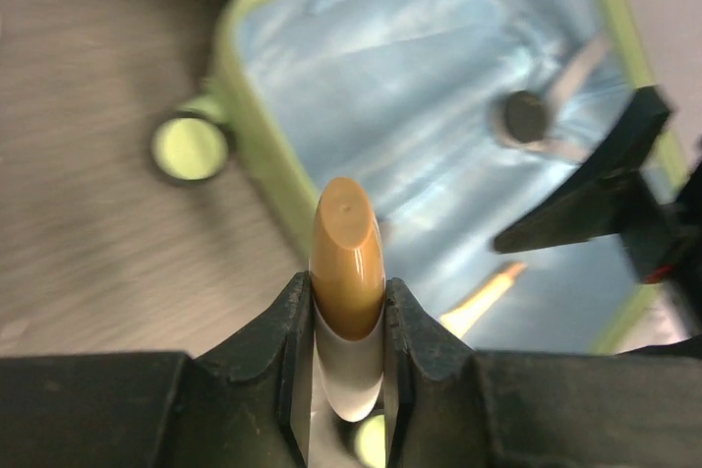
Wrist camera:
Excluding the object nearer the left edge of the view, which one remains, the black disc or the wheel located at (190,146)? the black disc
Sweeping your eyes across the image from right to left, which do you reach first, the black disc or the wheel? the black disc
